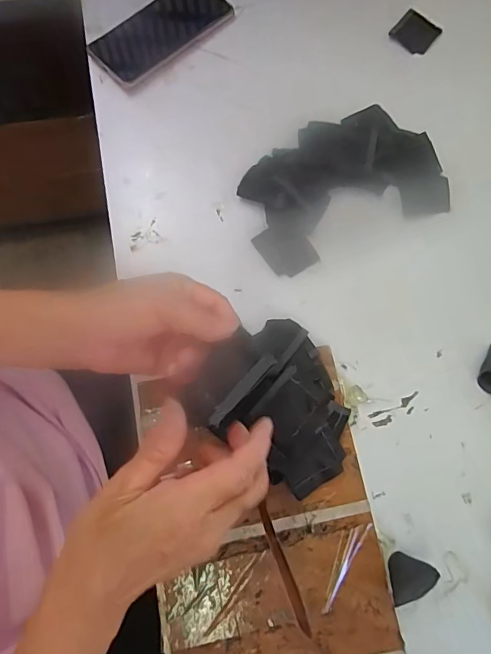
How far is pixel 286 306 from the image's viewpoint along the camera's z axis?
411 millimetres

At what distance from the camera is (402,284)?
425 millimetres

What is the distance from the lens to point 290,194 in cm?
42.3

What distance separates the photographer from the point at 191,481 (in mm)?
238

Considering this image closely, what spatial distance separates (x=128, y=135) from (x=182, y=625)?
459 mm

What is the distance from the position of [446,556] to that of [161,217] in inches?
15.82

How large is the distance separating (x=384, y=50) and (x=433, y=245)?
242 millimetres

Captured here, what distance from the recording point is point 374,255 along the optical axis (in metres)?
0.429

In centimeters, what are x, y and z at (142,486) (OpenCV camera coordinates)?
(-5.5, 8.3, 23.5)

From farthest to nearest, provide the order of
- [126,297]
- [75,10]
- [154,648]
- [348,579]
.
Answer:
[75,10], [154,648], [348,579], [126,297]

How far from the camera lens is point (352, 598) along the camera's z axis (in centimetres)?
35.7

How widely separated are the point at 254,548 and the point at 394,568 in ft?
0.375

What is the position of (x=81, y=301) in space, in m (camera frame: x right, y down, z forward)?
(-0.103, -0.018, 0.267)

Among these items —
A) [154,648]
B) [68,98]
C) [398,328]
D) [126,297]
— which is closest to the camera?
[126,297]

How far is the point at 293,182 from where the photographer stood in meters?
0.423

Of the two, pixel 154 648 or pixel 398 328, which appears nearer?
pixel 398 328

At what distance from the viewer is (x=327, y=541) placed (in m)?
0.364

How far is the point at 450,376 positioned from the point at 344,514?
158 millimetres

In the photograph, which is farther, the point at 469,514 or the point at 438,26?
the point at 438,26

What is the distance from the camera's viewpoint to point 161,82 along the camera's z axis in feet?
1.522

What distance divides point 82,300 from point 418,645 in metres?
0.374

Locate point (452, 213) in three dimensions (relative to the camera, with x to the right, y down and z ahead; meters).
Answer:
(0.215, -0.121, 0.434)

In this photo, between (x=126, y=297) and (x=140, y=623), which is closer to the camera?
(x=126, y=297)
